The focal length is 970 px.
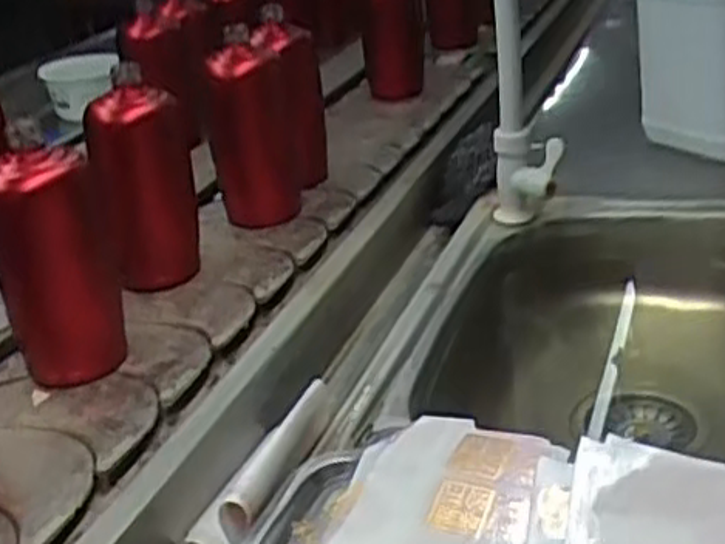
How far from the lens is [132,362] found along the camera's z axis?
29.23 inches

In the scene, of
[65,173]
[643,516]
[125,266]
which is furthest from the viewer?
[125,266]

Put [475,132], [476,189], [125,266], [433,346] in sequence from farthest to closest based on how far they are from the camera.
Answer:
[475,132] > [476,189] > [125,266] > [433,346]

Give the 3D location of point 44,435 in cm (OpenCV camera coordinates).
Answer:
(-22.1, 11.3, 66.7)

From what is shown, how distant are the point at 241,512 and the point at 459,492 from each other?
12.6 centimetres

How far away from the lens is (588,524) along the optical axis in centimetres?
51.6

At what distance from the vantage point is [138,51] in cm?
134.6

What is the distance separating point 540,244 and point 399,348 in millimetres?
235

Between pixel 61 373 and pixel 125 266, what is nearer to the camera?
pixel 61 373

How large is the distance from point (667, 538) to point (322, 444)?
22.4cm

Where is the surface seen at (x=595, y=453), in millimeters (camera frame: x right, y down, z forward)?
(133, 103, 553)

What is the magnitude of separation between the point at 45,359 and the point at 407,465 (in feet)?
1.007

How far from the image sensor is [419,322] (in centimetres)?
80.3

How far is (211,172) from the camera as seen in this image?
3.308 ft

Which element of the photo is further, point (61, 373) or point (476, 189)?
point (476, 189)

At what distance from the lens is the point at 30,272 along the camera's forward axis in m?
0.714

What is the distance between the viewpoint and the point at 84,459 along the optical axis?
62.4 cm

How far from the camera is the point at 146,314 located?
81.5 cm

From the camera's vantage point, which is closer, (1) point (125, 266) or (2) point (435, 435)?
(2) point (435, 435)

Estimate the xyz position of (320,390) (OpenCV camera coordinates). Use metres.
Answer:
(-0.029, 0.082, 0.666)

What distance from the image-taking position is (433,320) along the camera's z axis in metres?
0.807

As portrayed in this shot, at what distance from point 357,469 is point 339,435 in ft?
0.210

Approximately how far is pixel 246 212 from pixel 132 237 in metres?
0.169
